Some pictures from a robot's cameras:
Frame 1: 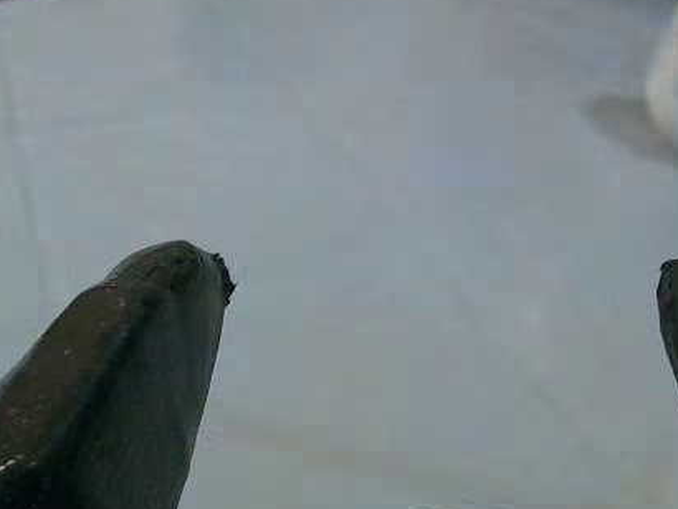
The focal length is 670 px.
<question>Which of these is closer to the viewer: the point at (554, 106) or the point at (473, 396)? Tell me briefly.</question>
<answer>The point at (473, 396) is nearer.</answer>
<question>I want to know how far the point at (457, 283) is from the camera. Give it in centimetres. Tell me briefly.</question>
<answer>That's 19cm.</answer>
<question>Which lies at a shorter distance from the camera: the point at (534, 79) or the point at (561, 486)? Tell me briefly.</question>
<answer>Closer: the point at (561, 486)</answer>
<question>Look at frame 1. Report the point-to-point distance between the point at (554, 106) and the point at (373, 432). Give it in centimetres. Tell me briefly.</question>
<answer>They're about 22cm apart.</answer>
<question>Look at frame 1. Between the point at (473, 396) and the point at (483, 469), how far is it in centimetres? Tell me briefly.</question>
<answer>I'd say 2cm.</answer>
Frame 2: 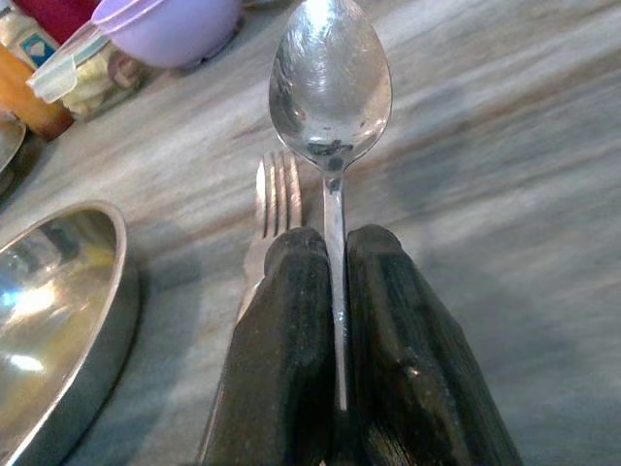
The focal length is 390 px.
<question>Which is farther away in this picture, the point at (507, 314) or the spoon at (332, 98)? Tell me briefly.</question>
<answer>It would be the spoon at (332, 98).</answer>
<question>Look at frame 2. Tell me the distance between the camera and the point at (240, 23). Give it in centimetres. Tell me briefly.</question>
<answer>I'd estimate 33cm.</answer>
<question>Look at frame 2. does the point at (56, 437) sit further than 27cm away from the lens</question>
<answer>no</answer>
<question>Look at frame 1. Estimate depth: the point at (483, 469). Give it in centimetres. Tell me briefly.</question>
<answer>It's 14cm away.</answer>
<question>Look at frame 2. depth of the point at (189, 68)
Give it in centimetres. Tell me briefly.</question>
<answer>Depth: 32cm.</answer>
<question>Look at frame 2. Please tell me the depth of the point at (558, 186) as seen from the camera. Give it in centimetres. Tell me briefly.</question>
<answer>Around 10cm.</answer>
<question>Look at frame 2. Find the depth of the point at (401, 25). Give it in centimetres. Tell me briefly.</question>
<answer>Close to 20cm.</answer>
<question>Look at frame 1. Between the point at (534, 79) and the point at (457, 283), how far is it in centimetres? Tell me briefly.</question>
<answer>My estimate is 18cm.</answer>
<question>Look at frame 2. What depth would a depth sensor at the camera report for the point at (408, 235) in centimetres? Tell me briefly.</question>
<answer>It's 12cm away.</answer>
